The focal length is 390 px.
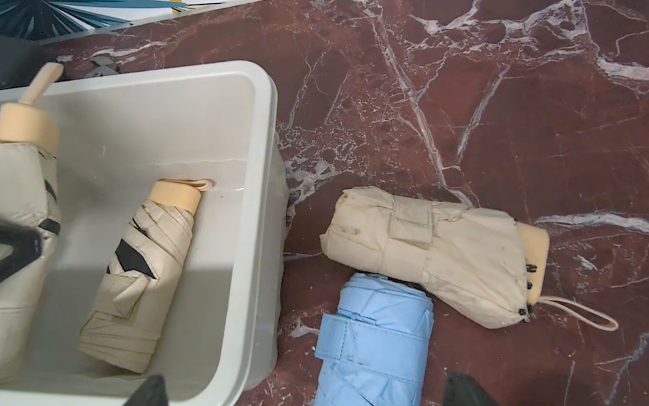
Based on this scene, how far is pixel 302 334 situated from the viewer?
34.0 cm

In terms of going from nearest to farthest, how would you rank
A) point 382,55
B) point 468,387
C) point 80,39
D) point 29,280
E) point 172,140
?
point 468,387 → point 29,280 → point 172,140 → point 382,55 → point 80,39

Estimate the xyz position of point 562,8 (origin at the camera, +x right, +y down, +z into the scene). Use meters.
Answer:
(0.257, -0.198, 0.421)

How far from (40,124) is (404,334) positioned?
29.4cm

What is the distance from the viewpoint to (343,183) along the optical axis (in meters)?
0.387

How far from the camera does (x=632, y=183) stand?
13.42 inches

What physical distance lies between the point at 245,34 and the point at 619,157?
423 millimetres

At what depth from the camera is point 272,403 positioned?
324mm

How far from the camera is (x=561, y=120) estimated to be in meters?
0.373

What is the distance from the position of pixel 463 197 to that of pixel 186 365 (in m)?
0.280

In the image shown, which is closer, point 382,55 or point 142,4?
point 382,55

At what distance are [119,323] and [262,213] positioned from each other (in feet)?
0.624

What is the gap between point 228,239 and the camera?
14.85 inches

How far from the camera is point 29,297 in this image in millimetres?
261

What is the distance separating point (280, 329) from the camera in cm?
34.4

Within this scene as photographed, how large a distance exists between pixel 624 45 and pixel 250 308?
0.432 meters

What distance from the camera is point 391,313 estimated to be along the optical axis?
0.964 ft

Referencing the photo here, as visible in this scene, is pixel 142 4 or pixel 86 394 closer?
pixel 86 394

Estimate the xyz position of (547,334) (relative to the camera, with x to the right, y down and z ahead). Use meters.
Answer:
(0.168, 0.091, 0.311)

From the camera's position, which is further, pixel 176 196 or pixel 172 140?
pixel 176 196

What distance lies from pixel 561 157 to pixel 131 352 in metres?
0.405

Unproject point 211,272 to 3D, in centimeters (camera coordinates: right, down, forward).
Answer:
(-10.8, 6.0, 36.8)

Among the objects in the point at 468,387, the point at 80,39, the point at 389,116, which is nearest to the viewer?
the point at 468,387
